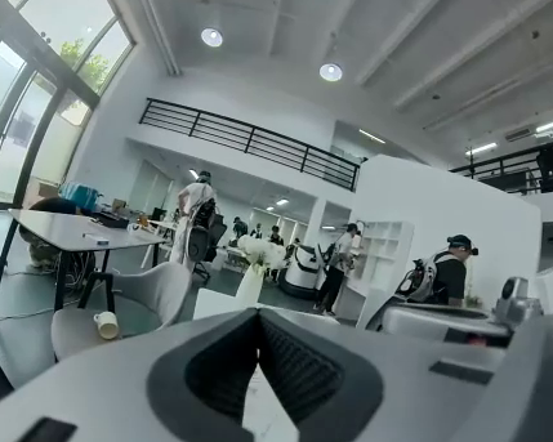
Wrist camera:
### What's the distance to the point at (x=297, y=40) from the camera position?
393.8 cm.

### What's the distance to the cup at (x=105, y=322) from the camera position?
54.6 cm.

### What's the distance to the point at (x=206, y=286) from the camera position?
275.4 cm.

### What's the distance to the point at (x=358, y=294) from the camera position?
303.2 cm.

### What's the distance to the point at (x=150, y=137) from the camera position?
400.9 cm.

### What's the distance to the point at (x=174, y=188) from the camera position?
672.2 cm.

